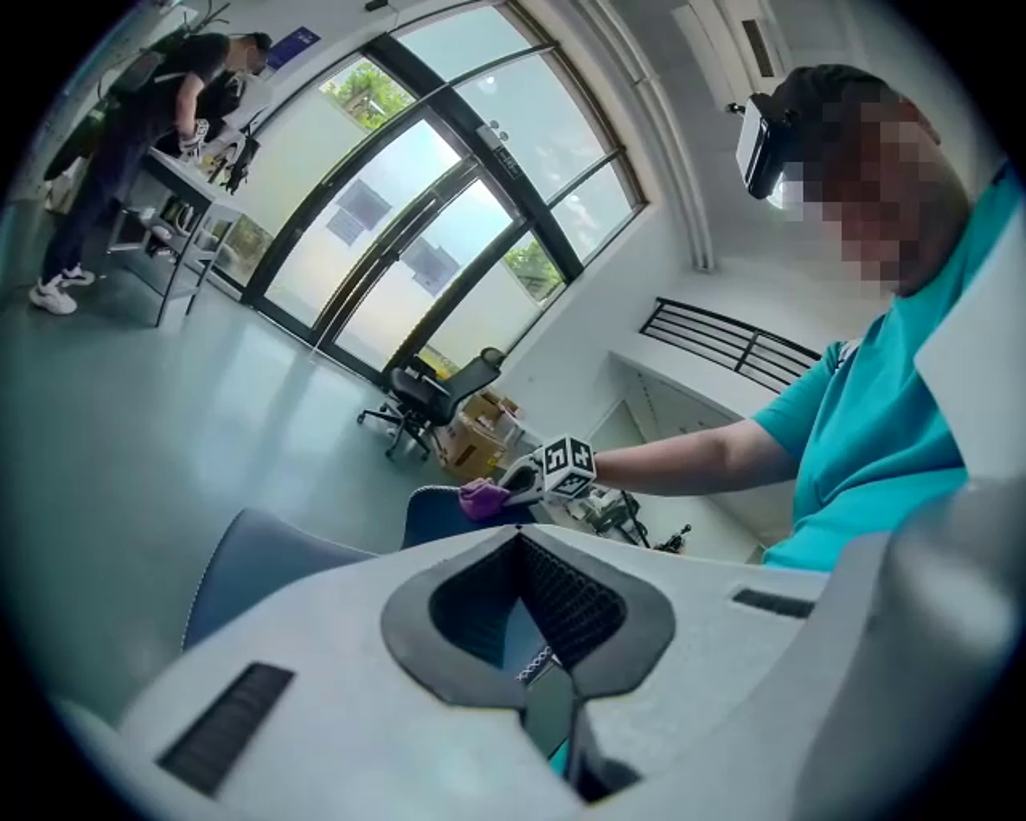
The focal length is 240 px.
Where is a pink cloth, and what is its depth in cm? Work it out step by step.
Position in the image: (483, 497)
Opposite edges: (475, 479), (493, 515)
Span in the image = √((493 − 475)² + (515 − 479)²) = 40 px
Physical span ≈ 8.1 cm
Distance = focal length × physical span / span in the image = 240 × 8.1 / 40 = 48.6 cm
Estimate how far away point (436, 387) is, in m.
1.705
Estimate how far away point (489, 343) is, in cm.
293.7
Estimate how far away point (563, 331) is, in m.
3.012
